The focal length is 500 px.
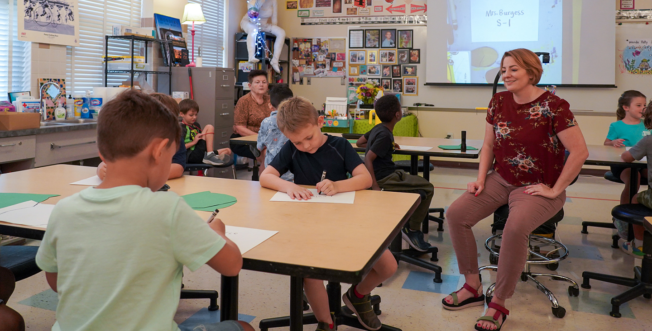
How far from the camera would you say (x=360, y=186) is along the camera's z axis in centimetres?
186

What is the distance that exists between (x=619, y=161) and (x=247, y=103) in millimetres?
3090

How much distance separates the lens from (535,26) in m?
6.05

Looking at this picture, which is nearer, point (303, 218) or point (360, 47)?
point (303, 218)

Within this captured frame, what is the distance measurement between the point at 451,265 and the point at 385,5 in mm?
4693

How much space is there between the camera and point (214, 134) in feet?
17.0

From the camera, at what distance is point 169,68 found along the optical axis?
5.07 m

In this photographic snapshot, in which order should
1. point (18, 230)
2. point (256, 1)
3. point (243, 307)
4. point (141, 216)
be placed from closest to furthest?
point (141, 216)
point (18, 230)
point (243, 307)
point (256, 1)

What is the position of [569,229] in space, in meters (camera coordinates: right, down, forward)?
(1.80, 0.48, 3.66)

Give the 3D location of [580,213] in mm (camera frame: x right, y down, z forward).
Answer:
(2147, 403, 4180)

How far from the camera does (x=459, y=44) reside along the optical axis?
6.38 m

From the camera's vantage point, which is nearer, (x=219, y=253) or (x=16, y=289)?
(x=219, y=253)

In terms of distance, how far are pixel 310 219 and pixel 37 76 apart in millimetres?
3305

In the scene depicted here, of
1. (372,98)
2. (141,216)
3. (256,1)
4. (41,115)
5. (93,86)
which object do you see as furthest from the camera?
(256,1)

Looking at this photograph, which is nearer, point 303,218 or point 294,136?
point 303,218

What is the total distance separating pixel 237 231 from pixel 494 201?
1452 millimetres

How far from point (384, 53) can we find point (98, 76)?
3690 millimetres

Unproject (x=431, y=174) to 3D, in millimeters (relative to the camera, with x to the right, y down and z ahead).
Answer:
(1299, 115, 6109)

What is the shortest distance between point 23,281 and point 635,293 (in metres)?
3.00

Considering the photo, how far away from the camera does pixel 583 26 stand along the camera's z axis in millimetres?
5844

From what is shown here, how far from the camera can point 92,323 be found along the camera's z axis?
88 centimetres

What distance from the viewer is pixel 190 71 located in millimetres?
5117

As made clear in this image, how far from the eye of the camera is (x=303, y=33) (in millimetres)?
7113
